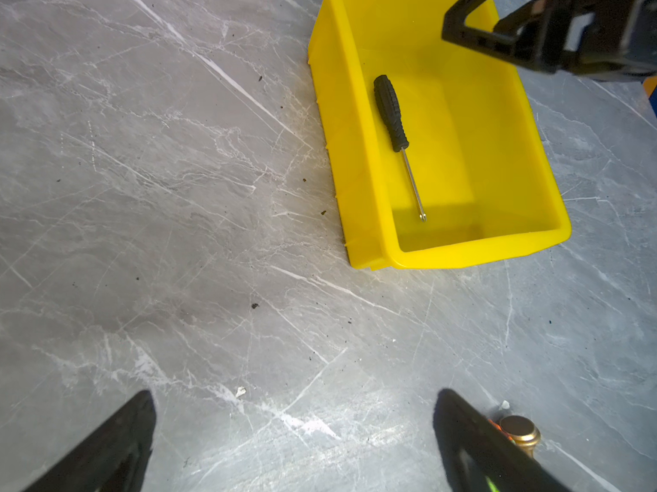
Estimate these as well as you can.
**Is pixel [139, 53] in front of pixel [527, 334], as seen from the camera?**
Yes.

